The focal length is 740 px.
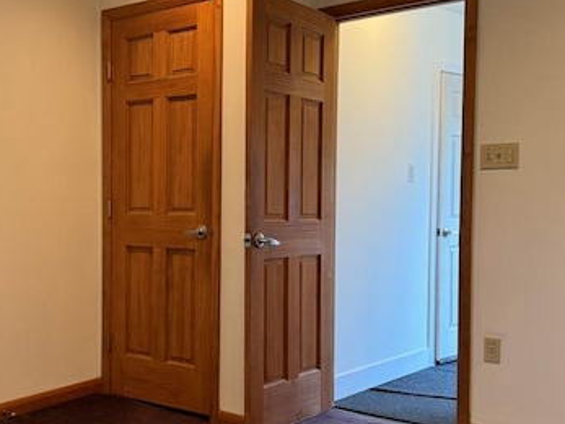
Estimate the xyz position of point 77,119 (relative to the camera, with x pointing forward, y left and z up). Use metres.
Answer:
(3.73, 1.05, 0.47)

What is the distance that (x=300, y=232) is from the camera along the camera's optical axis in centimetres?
350

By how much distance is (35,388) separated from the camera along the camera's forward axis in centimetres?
353

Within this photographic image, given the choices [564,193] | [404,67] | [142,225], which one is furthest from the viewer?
[404,67]

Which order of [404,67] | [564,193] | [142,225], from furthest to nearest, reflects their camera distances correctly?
[404,67] → [142,225] → [564,193]

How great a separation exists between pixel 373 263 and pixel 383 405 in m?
0.82

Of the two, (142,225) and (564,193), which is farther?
(142,225)

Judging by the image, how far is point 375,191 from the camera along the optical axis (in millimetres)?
4233

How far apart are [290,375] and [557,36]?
184 cm

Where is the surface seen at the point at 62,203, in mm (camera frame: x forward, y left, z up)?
(3665, 1109, 45)

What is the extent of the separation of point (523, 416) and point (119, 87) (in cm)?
244

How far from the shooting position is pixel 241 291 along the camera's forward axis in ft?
10.7

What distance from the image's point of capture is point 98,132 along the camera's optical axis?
12.6ft

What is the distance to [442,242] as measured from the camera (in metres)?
4.86

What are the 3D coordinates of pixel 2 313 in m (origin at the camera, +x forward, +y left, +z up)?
(3.38, 1.32, -0.48)

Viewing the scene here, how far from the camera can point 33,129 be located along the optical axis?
11.5 ft

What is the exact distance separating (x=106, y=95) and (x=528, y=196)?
6.89 ft

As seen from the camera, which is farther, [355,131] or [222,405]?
[355,131]

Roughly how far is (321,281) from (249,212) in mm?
633

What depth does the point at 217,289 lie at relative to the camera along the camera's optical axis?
11.0 feet

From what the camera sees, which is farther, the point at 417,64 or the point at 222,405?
the point at 417,64

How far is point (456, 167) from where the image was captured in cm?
508

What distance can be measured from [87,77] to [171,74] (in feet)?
1.77
